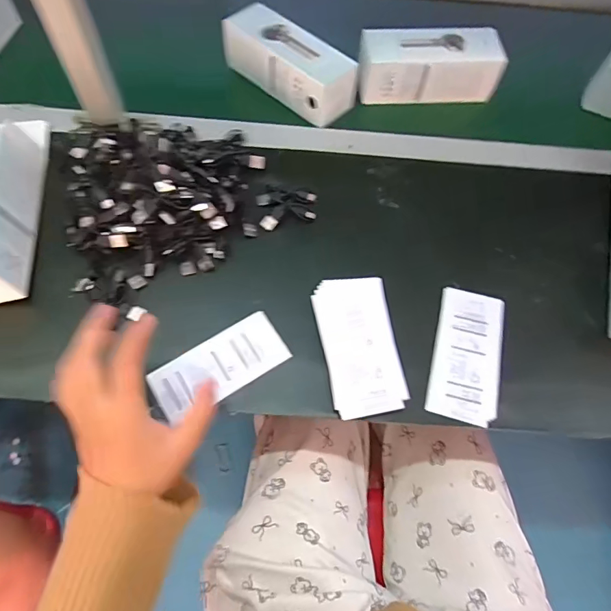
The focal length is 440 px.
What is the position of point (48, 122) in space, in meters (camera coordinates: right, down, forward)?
(-0.305, -0.217, 0.522)

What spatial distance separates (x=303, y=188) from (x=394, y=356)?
0.206m

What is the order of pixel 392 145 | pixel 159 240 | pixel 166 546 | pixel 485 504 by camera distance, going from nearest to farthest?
1. pixel 166 546
2. pixel 159 240
3. pixel 485 504
4. pixel 392 145

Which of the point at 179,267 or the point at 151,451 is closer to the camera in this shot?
the point at 151,451

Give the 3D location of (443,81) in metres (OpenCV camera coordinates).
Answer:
(0.170, -0.276, 0.541)

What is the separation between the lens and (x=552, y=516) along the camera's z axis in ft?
3.429

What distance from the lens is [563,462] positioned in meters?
1.011

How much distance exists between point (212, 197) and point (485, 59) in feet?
1.212

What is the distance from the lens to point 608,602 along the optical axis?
1006mm

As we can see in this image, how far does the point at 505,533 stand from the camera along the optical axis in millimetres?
469

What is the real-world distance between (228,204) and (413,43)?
1.017ft

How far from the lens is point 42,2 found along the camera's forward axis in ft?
1.275

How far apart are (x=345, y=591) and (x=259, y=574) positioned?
0.282 feet

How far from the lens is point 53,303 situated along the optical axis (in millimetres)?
418

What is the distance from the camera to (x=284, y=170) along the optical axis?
0.492 m

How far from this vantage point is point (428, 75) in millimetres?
528

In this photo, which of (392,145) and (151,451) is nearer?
(151,451)

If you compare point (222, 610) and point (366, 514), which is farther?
point (366, 514)

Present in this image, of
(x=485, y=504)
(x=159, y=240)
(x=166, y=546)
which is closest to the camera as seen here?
(x=166, y=546)

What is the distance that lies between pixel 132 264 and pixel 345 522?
1.177 feet

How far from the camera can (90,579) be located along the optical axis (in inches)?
11.84

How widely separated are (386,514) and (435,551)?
0.084 metres

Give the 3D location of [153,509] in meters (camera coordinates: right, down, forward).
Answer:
(-0.112, 0.150, 0.324)
